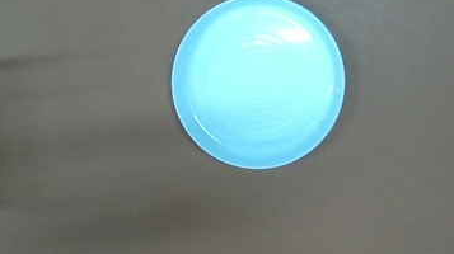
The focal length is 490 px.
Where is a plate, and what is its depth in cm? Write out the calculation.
Pixel: (257, 74)
Opposite edges: (172, 81), (343, 81)
Apparent size = 343 - 172 = 171 px
Physical size ≈ 18.5 cm
Distance = focal length × physical size / apparent size = 490 × 18.5 / 171 = 53.0 cm
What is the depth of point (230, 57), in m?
0.53
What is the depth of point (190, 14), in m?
0.53
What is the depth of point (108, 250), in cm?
58.7
